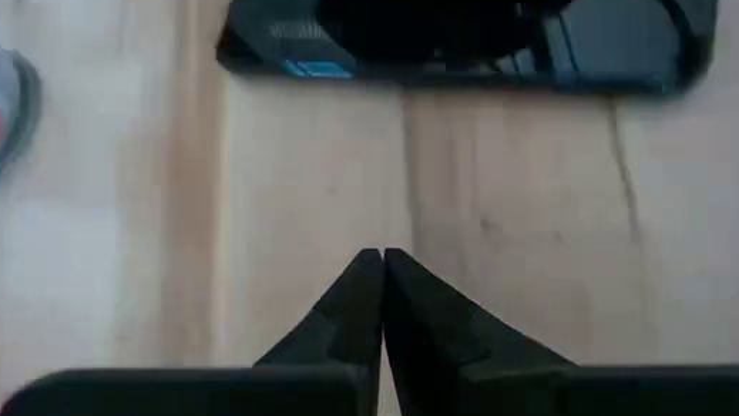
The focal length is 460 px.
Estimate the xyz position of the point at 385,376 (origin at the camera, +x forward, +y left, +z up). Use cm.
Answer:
(13.0, -0.4, -4.6)

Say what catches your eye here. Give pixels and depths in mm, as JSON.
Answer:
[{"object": "phone", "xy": [472, 6], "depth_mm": 145}]

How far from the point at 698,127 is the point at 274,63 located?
5.03 inches

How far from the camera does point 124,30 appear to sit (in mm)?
208

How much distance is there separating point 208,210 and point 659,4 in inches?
6.04

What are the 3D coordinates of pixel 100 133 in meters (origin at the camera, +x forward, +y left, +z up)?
(0.196, 0.119, 0.033)

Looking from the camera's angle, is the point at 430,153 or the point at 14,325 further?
the point at 14,325

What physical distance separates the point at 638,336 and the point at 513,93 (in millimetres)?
73

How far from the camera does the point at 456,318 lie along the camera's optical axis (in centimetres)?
7.2

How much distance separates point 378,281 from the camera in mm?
85

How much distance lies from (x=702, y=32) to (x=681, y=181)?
40 mm

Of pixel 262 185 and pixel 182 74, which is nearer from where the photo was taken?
pixel 262 185

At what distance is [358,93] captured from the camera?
0.517ft

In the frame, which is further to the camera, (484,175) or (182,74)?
(182,74)

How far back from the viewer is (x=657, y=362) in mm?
115

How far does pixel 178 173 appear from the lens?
176mm

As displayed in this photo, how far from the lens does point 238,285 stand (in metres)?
0.16

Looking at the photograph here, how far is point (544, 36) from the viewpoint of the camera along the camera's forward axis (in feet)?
0.45
